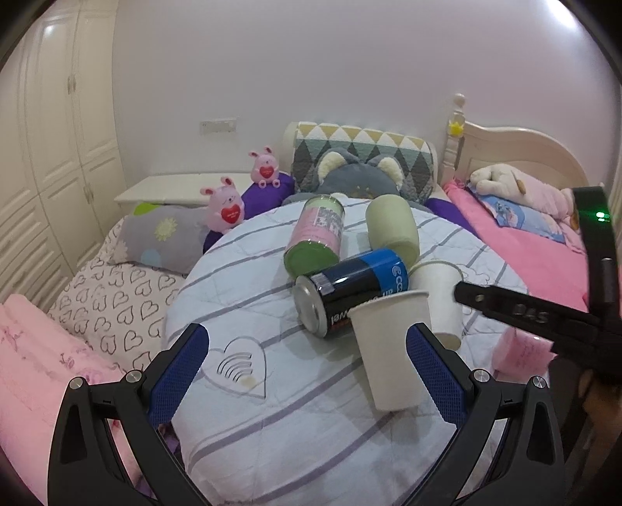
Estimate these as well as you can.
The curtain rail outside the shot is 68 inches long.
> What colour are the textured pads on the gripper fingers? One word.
Blue
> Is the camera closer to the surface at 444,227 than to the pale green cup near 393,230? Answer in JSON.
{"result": false}
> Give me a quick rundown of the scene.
A gripper is reaching toward a group of cans and paper cups in a bedroom, with bedding all around them. There are pink pig toys and pillows behind, cupboards on the left and a bed with a pink cover on the right.
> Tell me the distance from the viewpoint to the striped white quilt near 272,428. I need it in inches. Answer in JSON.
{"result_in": 5.9}
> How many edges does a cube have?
A cube has 12 edges.
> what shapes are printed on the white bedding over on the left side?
Heart outlines
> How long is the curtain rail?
The curtain rail is 68 inches long.
